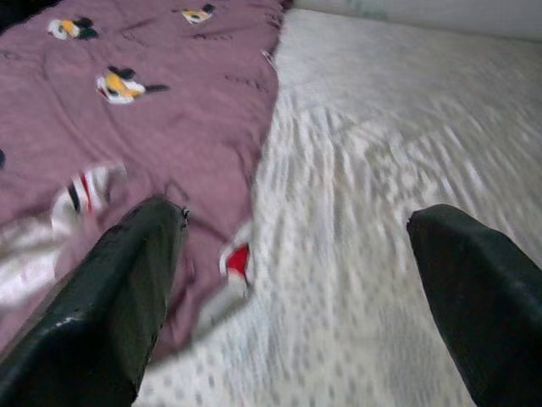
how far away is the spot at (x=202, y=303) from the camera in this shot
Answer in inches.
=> 13.4 in
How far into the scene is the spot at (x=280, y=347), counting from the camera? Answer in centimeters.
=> 35.0 cm
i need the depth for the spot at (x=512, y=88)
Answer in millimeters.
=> 933 mm
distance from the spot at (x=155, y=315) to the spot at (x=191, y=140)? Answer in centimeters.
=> 48.0 cm
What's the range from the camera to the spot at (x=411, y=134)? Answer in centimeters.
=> 69.1 cm
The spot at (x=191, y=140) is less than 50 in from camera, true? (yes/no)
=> Yes
